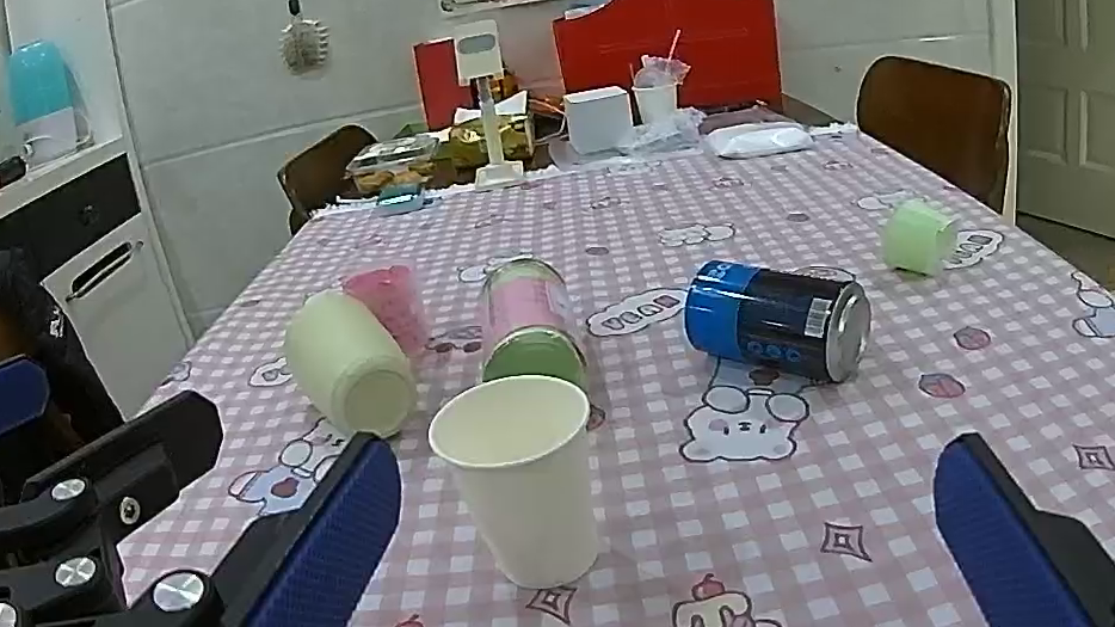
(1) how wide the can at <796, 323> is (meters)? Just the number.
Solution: 0.059
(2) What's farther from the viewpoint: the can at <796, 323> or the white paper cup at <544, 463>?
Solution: can
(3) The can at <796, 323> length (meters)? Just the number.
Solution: 0.120
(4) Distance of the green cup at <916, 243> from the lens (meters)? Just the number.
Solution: 0.570
